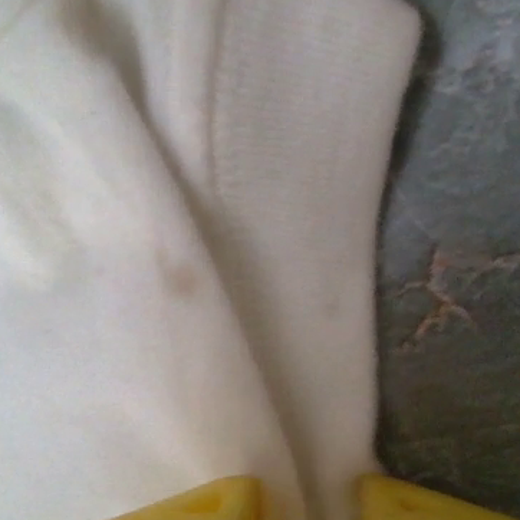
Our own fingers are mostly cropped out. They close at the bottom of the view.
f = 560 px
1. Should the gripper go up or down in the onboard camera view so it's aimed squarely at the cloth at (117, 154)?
up
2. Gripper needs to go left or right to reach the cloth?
left
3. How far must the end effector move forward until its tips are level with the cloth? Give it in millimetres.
24
